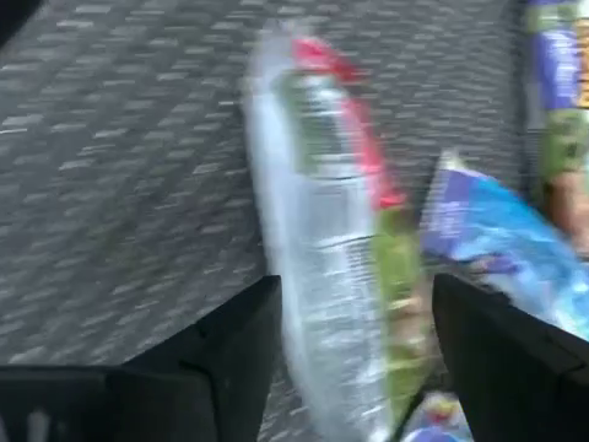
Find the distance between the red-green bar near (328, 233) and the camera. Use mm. Roughly 104 mm from the viewpoint.
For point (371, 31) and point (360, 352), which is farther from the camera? That's point (371, 31).
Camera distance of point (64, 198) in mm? 100 mm, roughly.
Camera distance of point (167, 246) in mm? Approximately 112 mm.
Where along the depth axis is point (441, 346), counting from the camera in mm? 96 mm, roughly.
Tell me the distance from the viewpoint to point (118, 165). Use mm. Point (118, 165) sits about 104 mm away.
